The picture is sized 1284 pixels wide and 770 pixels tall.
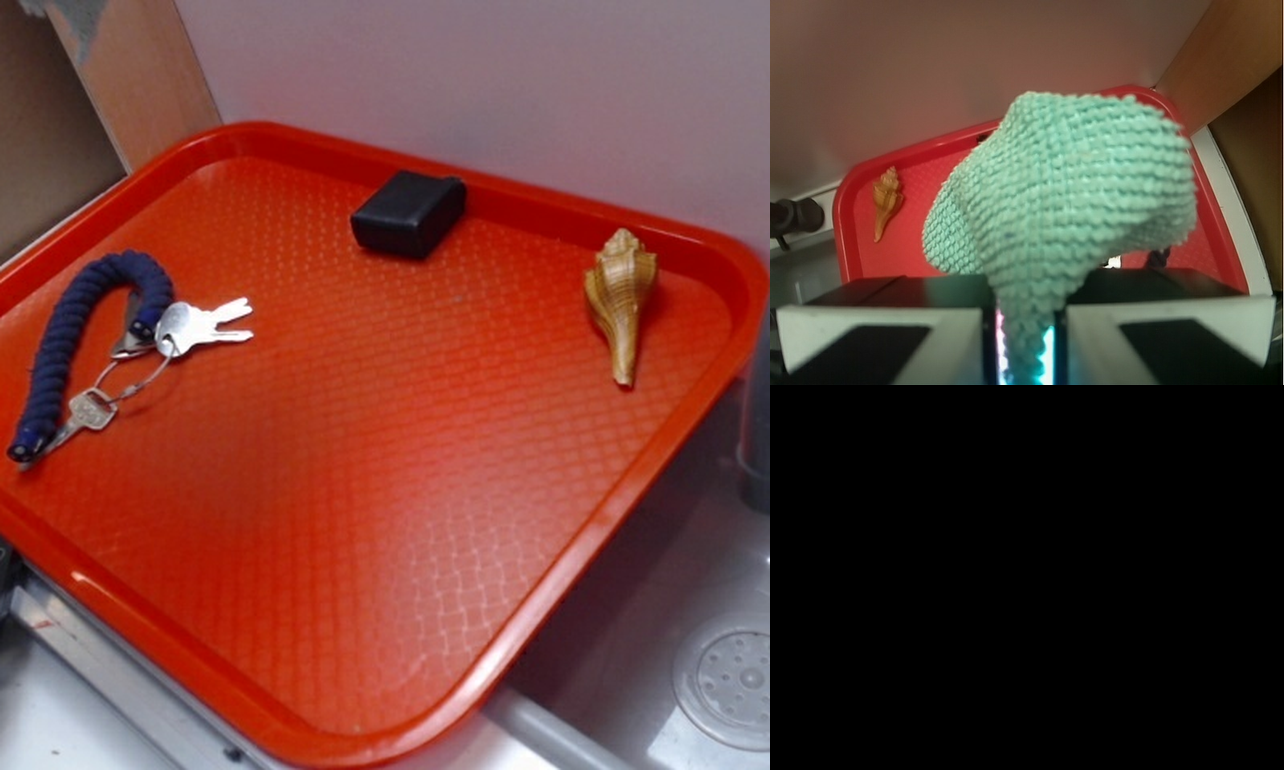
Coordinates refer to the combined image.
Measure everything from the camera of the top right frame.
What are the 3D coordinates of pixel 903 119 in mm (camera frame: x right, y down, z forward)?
(-109, -76, 257)

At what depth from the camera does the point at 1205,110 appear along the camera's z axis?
0.848ft

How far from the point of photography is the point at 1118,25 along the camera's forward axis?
0.683ft

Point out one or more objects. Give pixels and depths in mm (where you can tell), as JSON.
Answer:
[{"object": "red tray", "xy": [850, 232], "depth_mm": 300}, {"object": "blue cloth", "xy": [1068, 193]}]

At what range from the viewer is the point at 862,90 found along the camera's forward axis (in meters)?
0.205

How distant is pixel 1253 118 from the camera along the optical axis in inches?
9.77

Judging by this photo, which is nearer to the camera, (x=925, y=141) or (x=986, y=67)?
(x=986, y=67)

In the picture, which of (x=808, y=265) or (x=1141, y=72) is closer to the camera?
(x=1141, y=72)

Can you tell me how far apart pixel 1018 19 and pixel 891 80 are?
108 millimetres

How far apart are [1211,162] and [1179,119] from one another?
64mm

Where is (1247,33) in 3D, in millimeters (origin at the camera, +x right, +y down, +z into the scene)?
(176, -123, 174)

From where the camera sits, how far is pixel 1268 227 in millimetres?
267

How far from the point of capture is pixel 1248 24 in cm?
16.9

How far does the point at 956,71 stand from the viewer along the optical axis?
216 millimetres

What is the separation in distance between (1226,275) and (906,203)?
36.1 centimetres

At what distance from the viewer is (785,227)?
277mm

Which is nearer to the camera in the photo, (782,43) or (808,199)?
(782,43)

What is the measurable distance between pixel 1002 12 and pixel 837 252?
29.2 cm
